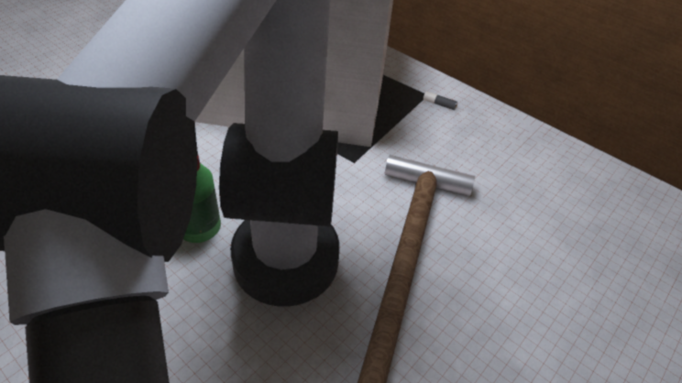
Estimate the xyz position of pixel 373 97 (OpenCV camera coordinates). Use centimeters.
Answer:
(4.1, -11.8, 64.0)

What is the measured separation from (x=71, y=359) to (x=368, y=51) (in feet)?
1.553

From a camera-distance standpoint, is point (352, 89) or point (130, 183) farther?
point (352, 89)

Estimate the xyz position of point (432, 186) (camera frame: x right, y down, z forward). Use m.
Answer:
(0.111, -0.006, 0.622)

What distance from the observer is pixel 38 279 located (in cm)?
21.1

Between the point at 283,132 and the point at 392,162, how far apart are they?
10.24 inches

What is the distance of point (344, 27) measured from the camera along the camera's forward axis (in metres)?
0.577

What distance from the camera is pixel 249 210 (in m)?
0.434

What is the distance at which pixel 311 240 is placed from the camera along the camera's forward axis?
0.503 metres

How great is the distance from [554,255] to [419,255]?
0.157m

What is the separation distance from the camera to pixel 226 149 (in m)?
0.423

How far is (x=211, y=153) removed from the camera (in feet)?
2.212

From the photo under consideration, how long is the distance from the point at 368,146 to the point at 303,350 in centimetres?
30.8

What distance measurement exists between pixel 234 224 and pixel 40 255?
0.382 meters

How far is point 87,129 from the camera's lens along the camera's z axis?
21.6cm

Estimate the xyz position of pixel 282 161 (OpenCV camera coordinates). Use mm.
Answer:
(-48, -25, 421)

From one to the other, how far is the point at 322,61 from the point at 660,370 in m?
0.437

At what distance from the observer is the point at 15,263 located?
21.8 cm

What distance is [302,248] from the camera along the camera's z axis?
49.9 cm
